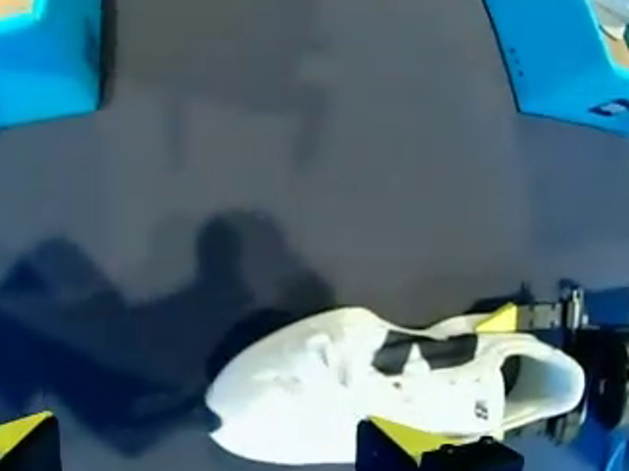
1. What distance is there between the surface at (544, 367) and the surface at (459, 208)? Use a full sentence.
From the surface at (544, 367) to the surface at (459, 208) it is 159 mm.
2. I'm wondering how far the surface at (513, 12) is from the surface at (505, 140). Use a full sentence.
The surface at (513, 12) lies at a distance from the surface at (505, 140) of about 143 mm.
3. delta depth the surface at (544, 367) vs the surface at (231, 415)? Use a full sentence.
Behind the surface at (231, 415), at a greater camera distance, sits the surface at (544, 367), by 47 mm.
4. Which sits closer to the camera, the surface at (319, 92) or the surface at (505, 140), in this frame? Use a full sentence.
The nearer to the camera, of the surface at (319, 92) and the surface at (505, 140), is the surface at (319, 92).
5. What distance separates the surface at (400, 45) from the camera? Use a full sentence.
The photo places the surface at (400, 45) at a depth of 360 mm.
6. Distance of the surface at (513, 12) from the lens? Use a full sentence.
The surface at (513, 12) appears at a camera distance of 359 mm.
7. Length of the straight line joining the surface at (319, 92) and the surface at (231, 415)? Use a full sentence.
The surface at (231, 415) lies at a distance from the surface at (319, 92) of about 261 mm.
